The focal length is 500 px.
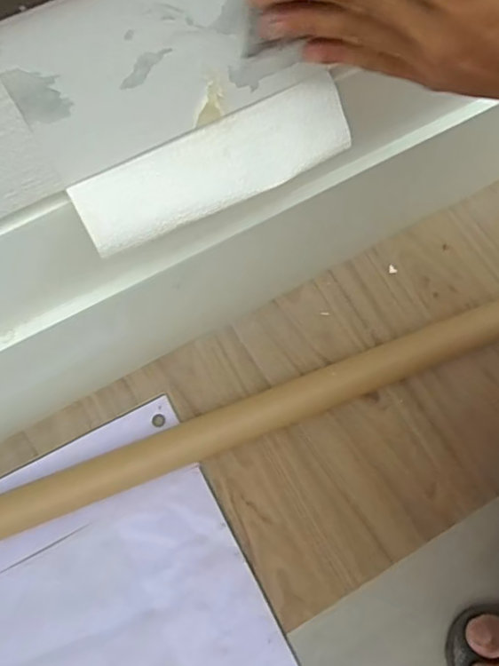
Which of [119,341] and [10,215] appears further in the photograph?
[119,341]

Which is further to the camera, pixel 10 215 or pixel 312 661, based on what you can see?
pixel 312 661

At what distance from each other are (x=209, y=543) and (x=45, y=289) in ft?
0.938

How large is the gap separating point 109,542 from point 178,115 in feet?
1.309

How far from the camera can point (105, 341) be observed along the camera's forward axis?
533 millimetres

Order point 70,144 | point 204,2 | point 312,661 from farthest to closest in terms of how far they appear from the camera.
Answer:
point 312,661 > point 70,144 > point 204,2

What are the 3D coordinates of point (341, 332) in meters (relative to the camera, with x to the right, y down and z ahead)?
(0.102, 0.000, 0.559)

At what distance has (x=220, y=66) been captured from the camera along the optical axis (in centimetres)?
25.9

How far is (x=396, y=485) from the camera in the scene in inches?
20.12

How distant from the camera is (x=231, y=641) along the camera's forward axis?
0.462 meters

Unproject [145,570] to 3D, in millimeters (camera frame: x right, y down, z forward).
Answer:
(-100, 228, 485)

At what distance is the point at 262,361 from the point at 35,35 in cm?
39.1

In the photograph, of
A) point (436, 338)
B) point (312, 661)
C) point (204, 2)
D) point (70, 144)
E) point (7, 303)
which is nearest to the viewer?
point (204, 2)

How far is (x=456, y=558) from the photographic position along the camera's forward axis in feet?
1.616

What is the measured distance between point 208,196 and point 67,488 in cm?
32.1

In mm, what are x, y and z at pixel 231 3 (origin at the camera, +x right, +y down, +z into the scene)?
(-8, -150, 230)

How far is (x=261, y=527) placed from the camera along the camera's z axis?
0.494 meters

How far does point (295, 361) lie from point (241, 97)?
313mm

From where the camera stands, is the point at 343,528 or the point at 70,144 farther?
the point at 343,528

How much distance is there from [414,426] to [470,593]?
0.533 ft

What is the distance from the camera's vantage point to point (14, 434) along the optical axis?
0.528m

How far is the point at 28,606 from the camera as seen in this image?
0.478m

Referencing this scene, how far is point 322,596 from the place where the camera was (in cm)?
47.4
